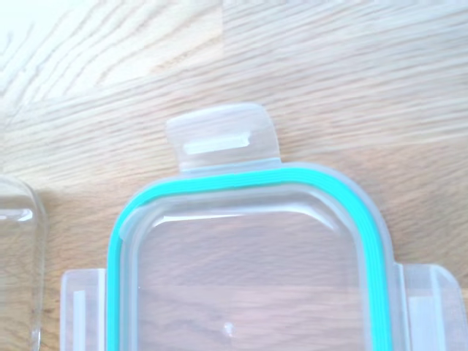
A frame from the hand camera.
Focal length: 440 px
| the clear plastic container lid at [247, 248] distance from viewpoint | 18.4 cm. |
